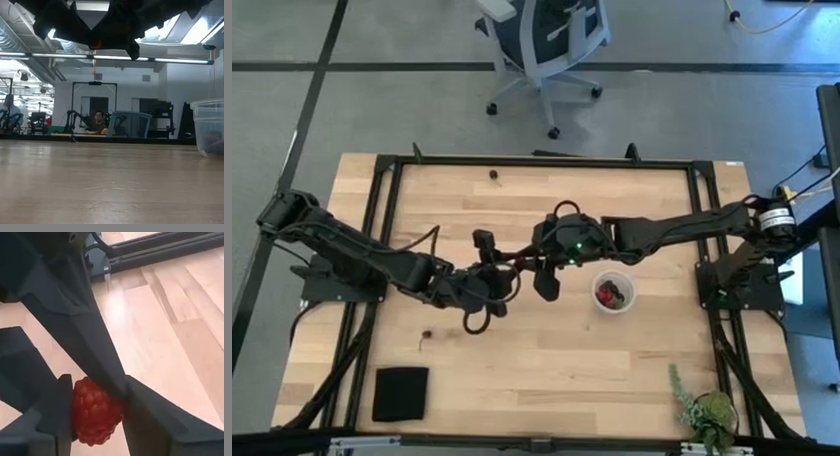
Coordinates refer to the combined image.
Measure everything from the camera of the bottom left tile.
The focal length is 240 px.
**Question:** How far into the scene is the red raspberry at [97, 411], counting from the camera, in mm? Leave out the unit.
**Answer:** 93

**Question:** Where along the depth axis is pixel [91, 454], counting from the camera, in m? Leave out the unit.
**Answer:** 0.272

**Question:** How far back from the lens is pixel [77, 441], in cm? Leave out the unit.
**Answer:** 28.2

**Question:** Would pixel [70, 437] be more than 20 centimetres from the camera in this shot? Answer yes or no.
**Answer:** No

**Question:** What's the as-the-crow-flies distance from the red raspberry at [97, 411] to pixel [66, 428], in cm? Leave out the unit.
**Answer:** 2.1

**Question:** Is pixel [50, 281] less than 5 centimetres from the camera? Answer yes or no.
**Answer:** No

